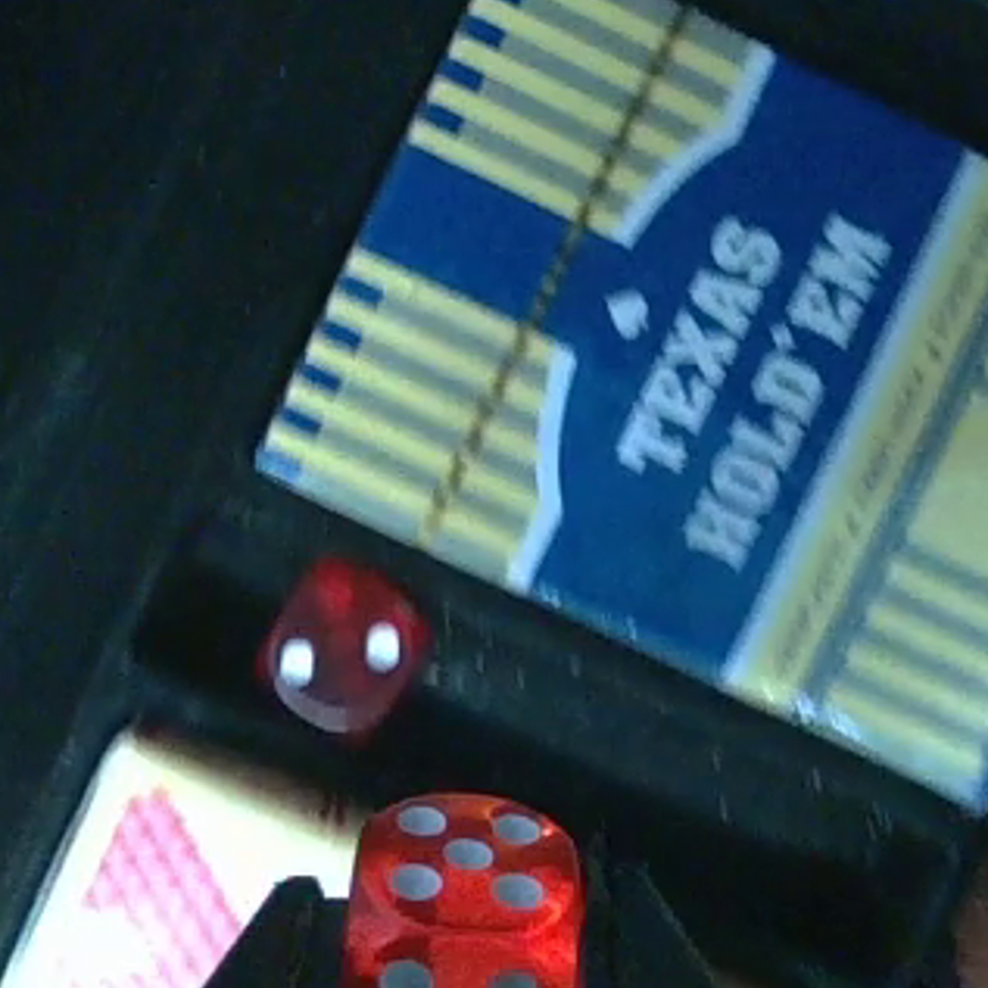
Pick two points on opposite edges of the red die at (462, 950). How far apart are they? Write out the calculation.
Physical size ≈ 1.6 cm
Opposite edges: (348, 947), (579, 954)
Apparent size = √((579 - 348)² + (954 - 947)²) = 231 px
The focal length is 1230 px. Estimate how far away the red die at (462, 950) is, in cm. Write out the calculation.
Distance from the camera = focal length × physical size / apparent size = 1230 × 1.6 / 231 = 8.5 cm
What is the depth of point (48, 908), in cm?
13.2
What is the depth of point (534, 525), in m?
0.13
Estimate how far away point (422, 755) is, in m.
0.15
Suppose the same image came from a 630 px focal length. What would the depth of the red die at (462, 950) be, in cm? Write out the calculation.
Distance from the camera = focal length × physical size / apparent size = 630 × 1.6 / 231 = 4.4 cm
